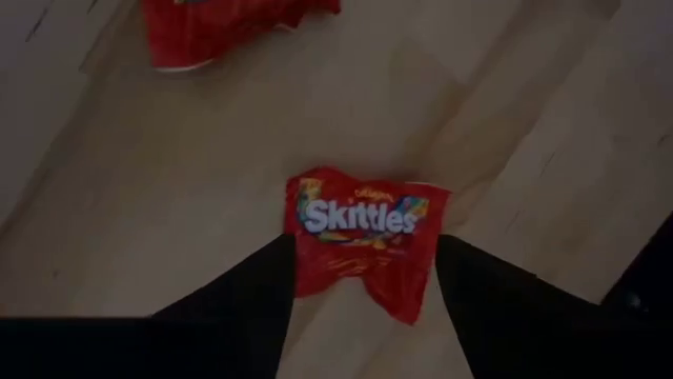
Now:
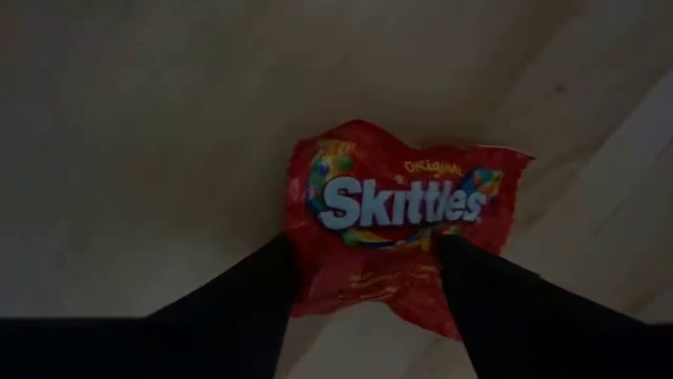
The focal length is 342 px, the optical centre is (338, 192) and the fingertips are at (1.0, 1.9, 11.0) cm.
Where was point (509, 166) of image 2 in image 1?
[432, 196]
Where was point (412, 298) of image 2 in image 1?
[378, 276]
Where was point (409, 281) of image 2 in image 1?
[374, 263]
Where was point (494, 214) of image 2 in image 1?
[426, 229]
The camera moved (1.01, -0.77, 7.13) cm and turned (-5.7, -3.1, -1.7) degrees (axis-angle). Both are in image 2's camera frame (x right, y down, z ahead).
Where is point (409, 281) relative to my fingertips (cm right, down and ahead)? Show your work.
Same point in image 1: (374, 263)
Lens distortion: small
With the camera's turn undone = (374, 263) rotated by (5.7, 3.1, 1.7) degrees = (391, 230)
Parallax in y = 230 − 281 = -51 px
Pixels from centre = 230 − 192 = 38 px
Depth = (focal length × move down − pixels from centre × move ahead) ÷ parallax = (342 × (-0.77) − 38 × 7.13) ÷ (-51) = (-263.34 − 270.94) ÷ (-51) = -534.28 ÷ (-51) = 10.5 cm
Right of the camera = (x − centre x) × depth ÷ focal length = (409 − 338) × 10.5 ÷ 342 = 2.2 cm
Down from the camera = (y − centre y) × depth ÷ focal length = (281 − 192) × 10.5 ÷ 342 = 2.7 cm
From the fingertips = (right, down, depth) − fingertips = (2.2, 2.7, 10.5) − (1.0, 1.9, 11.0) = (1.2, 0.8, -0.5) cm
Between the fingers? yes
